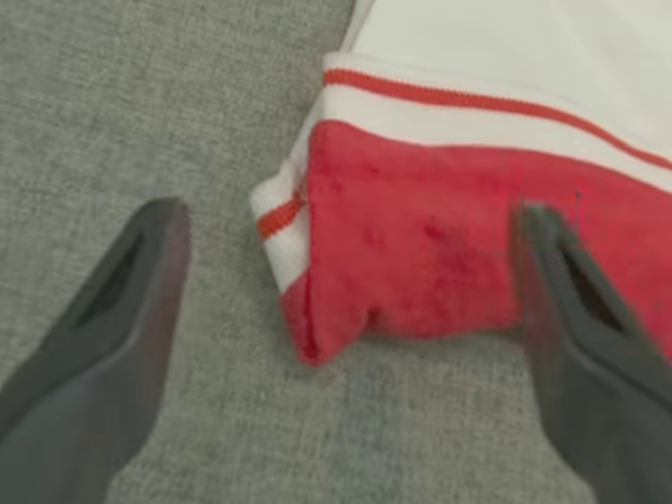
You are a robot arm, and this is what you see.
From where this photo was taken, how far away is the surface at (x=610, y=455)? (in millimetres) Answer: About 80 millimetres
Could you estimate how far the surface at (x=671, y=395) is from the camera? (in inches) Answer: About 3.0 inches
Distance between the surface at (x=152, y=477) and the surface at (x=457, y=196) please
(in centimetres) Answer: About 7.0 centimetres
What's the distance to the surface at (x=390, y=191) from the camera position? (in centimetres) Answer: About 13.8 centimetres
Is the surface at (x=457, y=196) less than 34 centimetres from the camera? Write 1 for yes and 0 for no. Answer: 1
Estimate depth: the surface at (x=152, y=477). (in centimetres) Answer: About 12.2 centimetres
